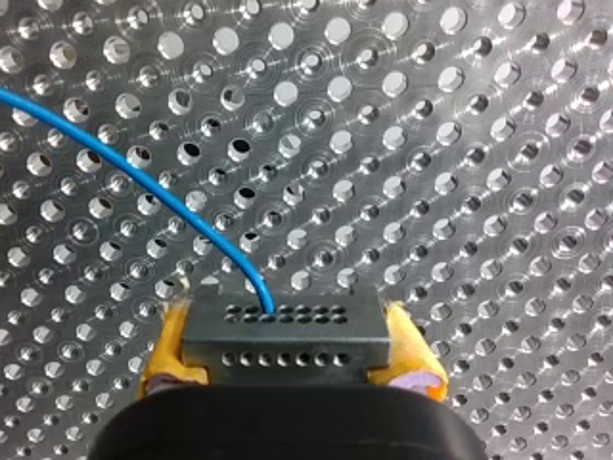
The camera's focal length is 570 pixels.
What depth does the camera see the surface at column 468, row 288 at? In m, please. about 0.254 metres
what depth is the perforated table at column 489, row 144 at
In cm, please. about 22.7 centimetres
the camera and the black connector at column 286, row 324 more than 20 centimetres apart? no
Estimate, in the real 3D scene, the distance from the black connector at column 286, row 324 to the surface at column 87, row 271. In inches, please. about 6.2 inches
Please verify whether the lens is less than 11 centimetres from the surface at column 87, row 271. no
